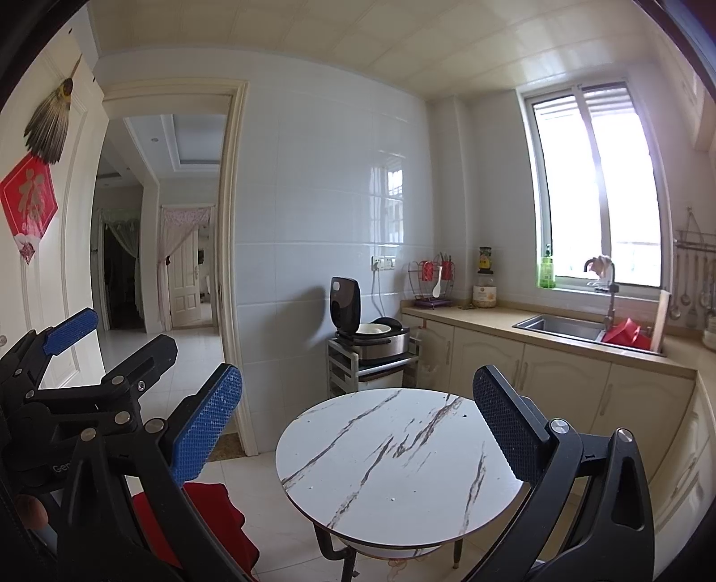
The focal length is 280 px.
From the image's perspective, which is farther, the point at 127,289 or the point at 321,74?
the point at 127,289

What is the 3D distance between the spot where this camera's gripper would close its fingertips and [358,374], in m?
1.172

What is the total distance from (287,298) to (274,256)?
0.221m

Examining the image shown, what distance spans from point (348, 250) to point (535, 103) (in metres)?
1.747

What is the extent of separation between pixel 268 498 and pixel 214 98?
210.5cm

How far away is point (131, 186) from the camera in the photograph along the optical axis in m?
3.235

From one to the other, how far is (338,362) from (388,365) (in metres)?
0.261

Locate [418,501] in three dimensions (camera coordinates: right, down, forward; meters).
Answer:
(0.107, 0.362, 0.357)

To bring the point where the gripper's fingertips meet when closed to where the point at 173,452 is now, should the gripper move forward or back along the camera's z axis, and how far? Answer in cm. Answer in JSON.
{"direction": "back", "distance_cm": 7.3}

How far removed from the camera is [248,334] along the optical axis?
1.286 meters

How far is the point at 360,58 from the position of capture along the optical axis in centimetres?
132.7

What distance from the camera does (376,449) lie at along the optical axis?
0.515 metres

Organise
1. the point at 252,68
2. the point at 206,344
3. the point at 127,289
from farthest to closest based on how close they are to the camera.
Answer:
the point at 127,289 > the point at 206,344 > the point at 252,68

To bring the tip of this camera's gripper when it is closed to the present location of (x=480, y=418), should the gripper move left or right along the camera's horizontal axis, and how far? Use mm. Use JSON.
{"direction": "right", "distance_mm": 321}

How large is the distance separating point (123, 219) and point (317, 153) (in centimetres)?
403.1

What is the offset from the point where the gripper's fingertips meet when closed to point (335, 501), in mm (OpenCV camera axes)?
(-34, 323, 236)

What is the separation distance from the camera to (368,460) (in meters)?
0.481

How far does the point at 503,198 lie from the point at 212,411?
1962 millimetres

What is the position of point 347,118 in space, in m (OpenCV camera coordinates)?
(-0.044, -1.039, 1.471)

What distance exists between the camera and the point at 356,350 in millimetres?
1286

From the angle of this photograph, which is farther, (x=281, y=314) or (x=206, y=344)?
(x=206, y=344)

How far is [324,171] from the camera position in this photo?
4.670ft

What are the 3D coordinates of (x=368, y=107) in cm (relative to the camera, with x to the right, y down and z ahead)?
(8.8, -118.6, 154.5)

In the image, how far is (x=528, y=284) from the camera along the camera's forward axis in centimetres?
151.6

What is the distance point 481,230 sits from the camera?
1.772 m

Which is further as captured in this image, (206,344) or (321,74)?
(206,344)

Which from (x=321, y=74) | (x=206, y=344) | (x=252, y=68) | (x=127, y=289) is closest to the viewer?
(x=252, y=68)
